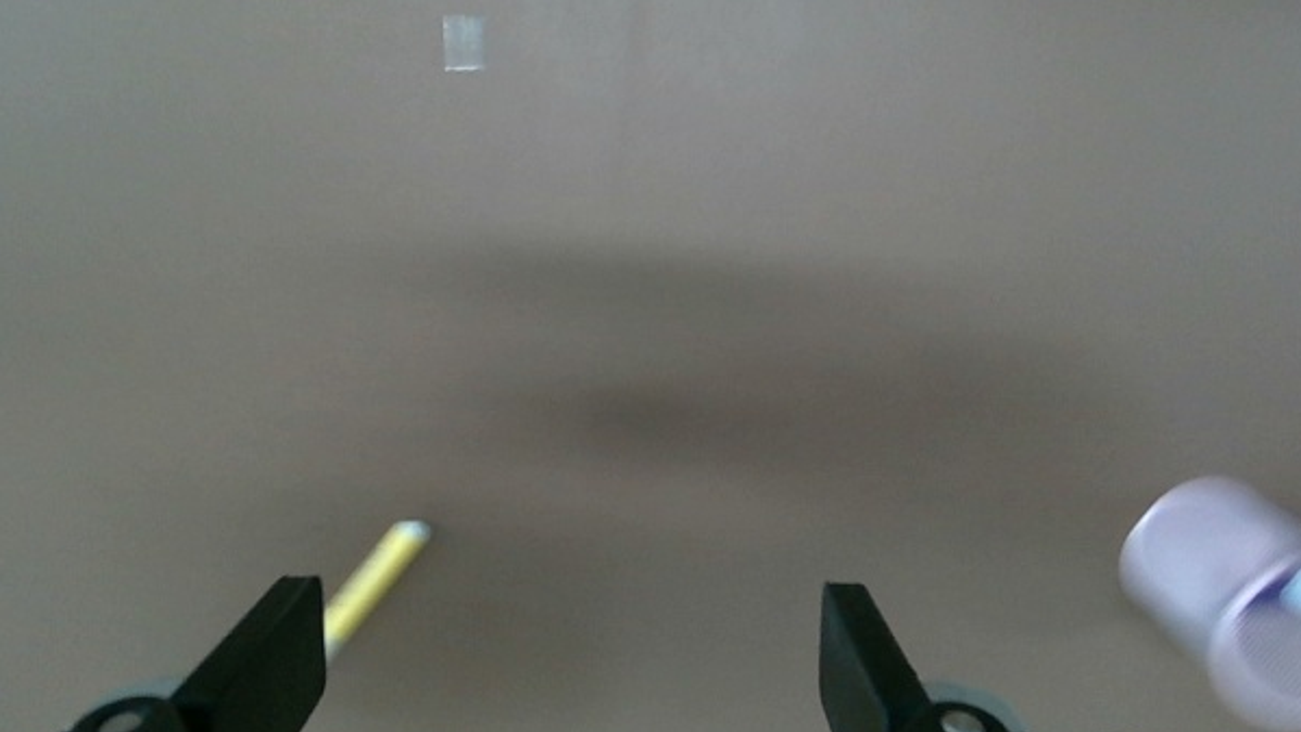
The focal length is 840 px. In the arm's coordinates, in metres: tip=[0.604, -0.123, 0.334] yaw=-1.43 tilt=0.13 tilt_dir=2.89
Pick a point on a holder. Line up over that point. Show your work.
Holder: at (1223, 587)
Going straight down, the gripper lands at: (638, 266)
Gap right in the image ≈ 0.310 m
Gap up in the image ≈ -0.162 m
Image right, in the arm's axes = (cos(yaw), sin(yaw)) = (cos(-1.43), sin(-1.43)) = (0.140, -0.990)
Image up, in the arm's axes = (-sin(yaw), cos(yaw)) = (0.990, 0.140)
Move = gap right × image right + gap up × image up = 0.310 × (0.140, -0.990) + (-0.162) × (0.990, 0.140) = (-0.117, -0.330) m
Target = tip + move = (0.604, -0.123) + (-0.117, -0.330) = (0.487, -0.453) m
Distance to move = √((-0.117)² + (-0.330)²) = 0.350 m
Lined up to begin with (within 0.02 m)? 0.350 ≥ 0.02, so no
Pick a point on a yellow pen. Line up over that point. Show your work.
Yellow pen: at (379, 574)
Going straight down, the gripper lands at: (638, 266)
Gap right in the image ≈ -0.169 m
Gap up in the image ≈ -0.195 m
Image right, in the arm's axes = (cos(yaw), sin(yaw)) = (cos(-1.43), sin(-1.43)) = (0.140, -0.990)
Image up, in the arm's axes = (-sin(yaw), cos(yaw)) = (0.990, 0.140)
Move = gap right × image right + gap up × image up = -0.169 × (0.140, -0.990) + (-0.195) × (0.990, 0.140) = (-0.217, 0.140) m
Target = tip + move = (0.604, -0.123) + (-0.217, 0.140) = (0.387, 0.017) m
Distance to move = √((-0.217)² + 0.140²) = 0.258 m
Lined up to begin with (within 0.02 m)? 0.258 ≥ 0.02, so no
